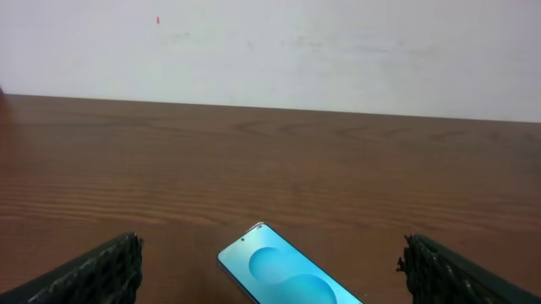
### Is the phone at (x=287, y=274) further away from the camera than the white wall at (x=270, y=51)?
no

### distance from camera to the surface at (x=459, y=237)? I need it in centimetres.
around 32.8 cm

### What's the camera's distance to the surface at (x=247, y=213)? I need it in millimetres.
around 338 mm

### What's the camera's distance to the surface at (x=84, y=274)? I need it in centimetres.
around 6.6 cm

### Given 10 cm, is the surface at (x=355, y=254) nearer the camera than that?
no

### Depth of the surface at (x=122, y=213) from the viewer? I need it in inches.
around 12.7 in

